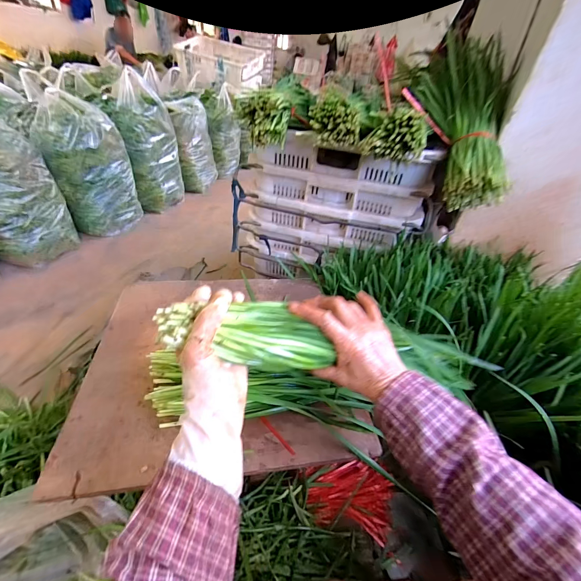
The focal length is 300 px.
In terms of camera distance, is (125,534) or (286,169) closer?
(125,534)

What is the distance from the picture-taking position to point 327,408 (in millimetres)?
453

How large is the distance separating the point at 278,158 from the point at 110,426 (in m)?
0.627

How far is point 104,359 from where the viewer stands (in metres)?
0.503

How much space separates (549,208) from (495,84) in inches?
11.25

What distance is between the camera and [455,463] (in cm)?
28.0

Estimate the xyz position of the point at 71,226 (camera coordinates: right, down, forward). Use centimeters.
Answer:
(-93.1, -27.2, 128.6)

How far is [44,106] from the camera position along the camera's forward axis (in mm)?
1157

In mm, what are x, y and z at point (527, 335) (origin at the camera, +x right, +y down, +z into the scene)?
(428, 82, 546)

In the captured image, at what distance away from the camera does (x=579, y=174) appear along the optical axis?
0.576 meters

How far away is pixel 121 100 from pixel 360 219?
52.60 inches

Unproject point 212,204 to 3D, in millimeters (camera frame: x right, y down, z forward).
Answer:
(-462, -508, 1789)

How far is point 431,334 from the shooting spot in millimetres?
640

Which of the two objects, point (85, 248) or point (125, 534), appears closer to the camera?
point (125, 534)

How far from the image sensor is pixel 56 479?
0.364 m

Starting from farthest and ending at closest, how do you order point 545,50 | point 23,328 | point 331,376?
point 23,328 → point 545,50 → point 331,376

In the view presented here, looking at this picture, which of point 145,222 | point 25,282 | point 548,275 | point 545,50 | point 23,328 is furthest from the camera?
point 145,222

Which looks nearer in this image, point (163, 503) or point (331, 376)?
point (163, 503)

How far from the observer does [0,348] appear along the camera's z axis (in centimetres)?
94.8

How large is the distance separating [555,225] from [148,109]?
64.24 inches

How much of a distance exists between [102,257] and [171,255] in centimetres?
28.0

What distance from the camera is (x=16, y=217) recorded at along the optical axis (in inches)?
43.48

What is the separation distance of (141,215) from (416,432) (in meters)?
1.602
